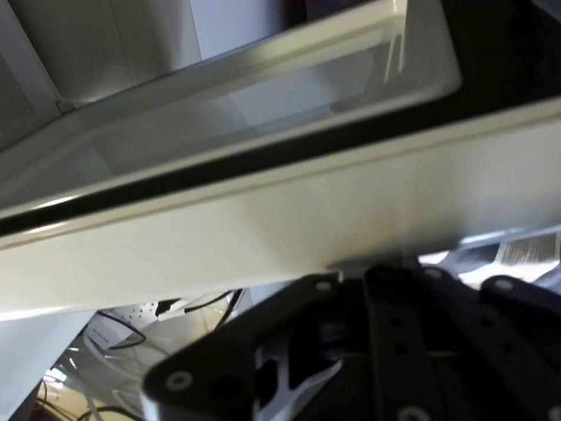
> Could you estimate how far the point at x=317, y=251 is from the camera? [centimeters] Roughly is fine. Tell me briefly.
From the lens, the point at x=317, y=251 is about 13cm away.
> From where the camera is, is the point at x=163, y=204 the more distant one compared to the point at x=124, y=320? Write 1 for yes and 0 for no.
0
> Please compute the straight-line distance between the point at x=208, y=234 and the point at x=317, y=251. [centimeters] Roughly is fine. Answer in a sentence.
The point at x=208, y=234 and the point at x=317, y=251 sit about 3cm from each other.
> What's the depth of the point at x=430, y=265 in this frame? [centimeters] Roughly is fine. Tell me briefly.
Measured from the camera, the point at x=430, y=265 is 13cm away.
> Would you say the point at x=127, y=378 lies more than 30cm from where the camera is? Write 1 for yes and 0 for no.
1
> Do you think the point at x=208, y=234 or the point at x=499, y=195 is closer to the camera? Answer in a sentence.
In the depth comparison of the point at x=208, y=234 and the point at x=499, y=195, the closer one is the point at x=499, y=195.
